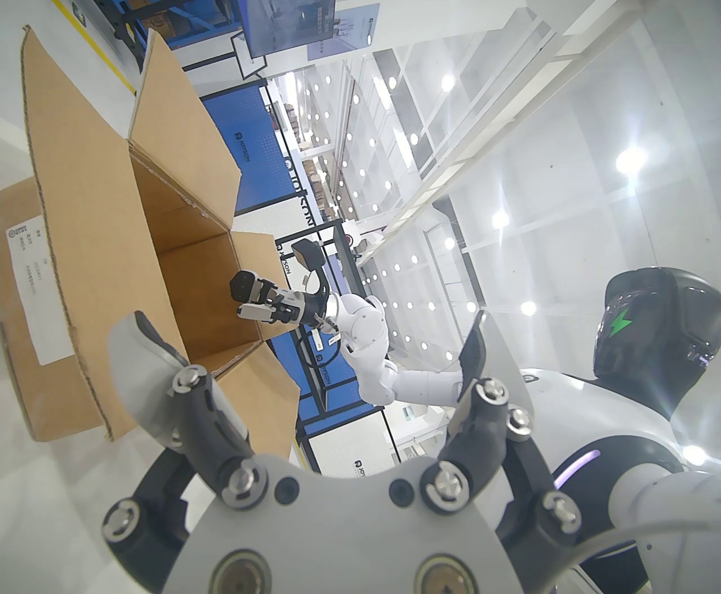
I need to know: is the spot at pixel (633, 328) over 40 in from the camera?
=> No
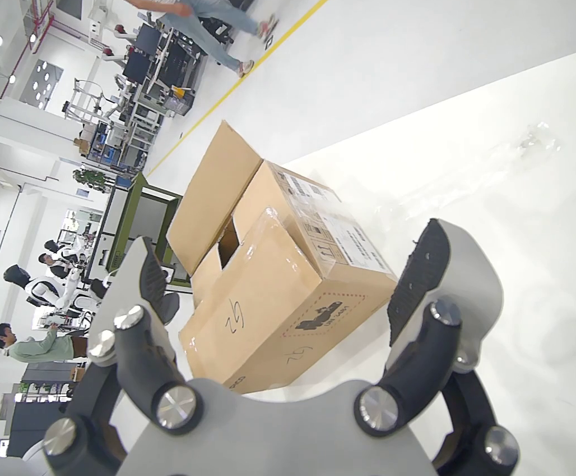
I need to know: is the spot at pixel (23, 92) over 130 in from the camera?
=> Yes
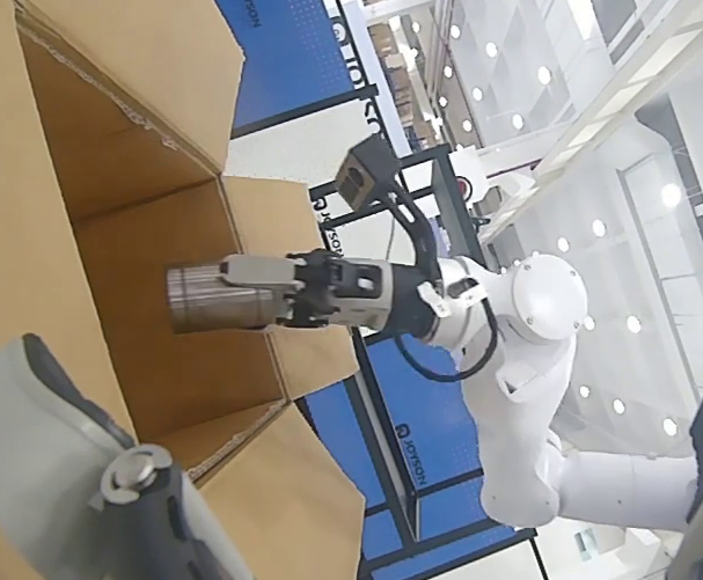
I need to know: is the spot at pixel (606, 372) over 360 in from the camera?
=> No
